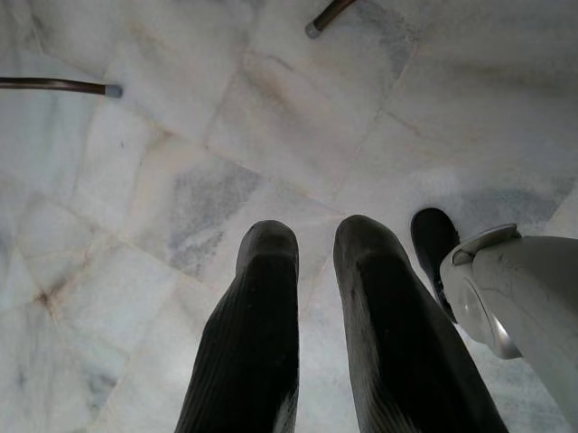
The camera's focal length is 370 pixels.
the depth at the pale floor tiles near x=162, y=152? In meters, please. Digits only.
0.761
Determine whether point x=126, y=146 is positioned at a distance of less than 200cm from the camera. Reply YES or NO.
YES
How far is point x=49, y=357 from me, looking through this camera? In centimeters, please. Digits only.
88.3
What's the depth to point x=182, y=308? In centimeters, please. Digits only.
77.2
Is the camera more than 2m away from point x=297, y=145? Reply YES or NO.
NO
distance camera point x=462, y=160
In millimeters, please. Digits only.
616
